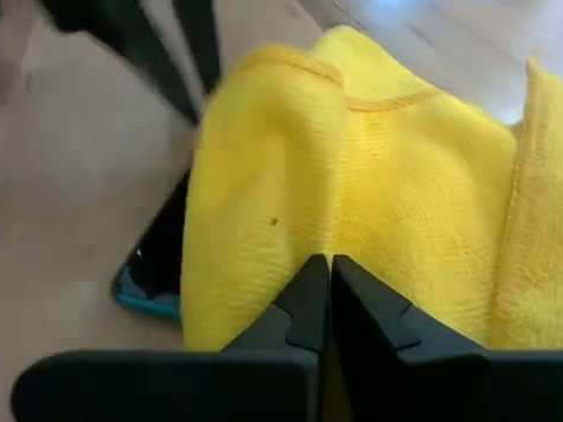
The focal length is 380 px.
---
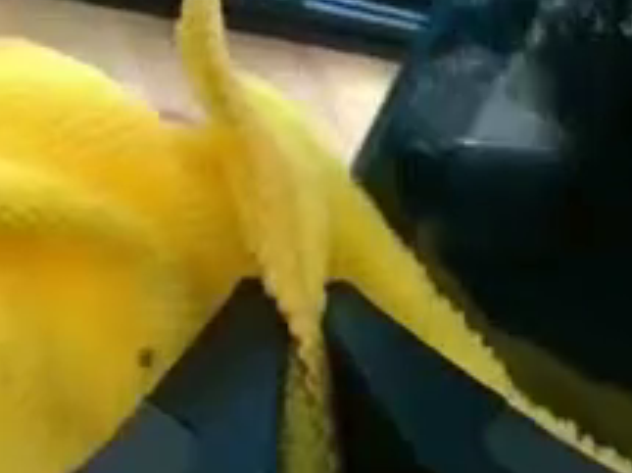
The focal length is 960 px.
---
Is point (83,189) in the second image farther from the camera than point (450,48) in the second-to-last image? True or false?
false
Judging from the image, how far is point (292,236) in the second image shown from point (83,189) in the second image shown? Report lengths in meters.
0.026 m
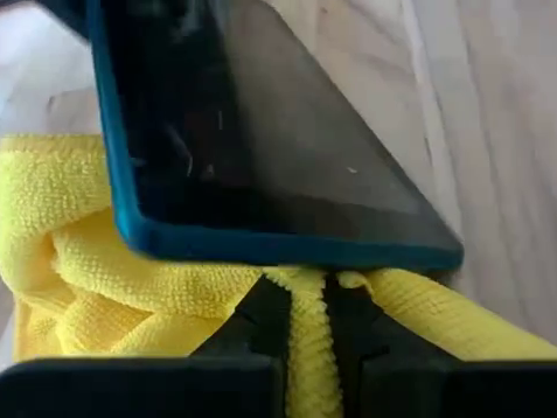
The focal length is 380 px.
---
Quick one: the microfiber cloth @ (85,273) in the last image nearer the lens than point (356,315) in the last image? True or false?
false
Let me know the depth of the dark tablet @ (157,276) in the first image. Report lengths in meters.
0.129 m
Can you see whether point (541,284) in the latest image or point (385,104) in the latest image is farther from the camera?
point (385,104) in the latest image
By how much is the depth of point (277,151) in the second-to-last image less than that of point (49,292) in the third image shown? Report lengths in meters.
0.033 m
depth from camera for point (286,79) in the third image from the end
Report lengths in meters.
0.123 m
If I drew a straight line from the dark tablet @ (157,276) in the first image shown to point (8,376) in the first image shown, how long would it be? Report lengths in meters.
0.048 m
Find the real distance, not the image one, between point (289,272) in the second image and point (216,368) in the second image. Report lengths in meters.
0.017 m
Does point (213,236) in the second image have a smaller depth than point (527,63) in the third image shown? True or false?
true
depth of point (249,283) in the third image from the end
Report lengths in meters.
0.099 m
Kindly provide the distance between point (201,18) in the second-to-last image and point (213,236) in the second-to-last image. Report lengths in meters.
0.028 m
